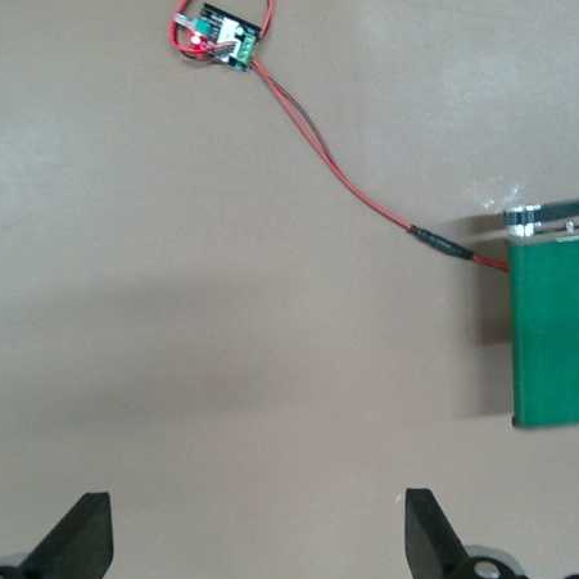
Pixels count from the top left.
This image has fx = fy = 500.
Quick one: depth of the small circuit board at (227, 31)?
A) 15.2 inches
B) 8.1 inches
A) 15.2 inches
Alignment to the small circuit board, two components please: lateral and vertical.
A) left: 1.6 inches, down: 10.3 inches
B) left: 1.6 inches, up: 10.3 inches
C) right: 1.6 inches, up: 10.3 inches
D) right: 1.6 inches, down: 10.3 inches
B) left: 1.6 inches, up: 10.3 inches
